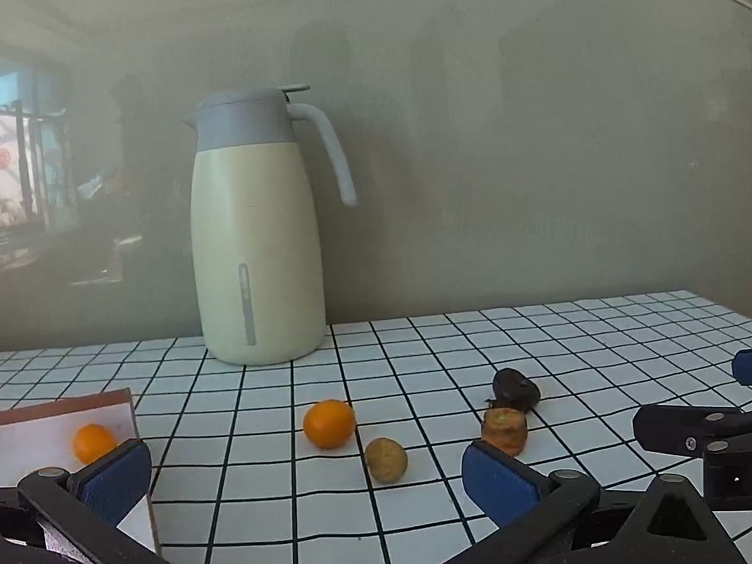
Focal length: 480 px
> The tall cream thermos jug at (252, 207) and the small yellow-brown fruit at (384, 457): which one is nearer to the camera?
small yellow-brown fruit
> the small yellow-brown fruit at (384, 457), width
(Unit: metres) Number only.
0.026
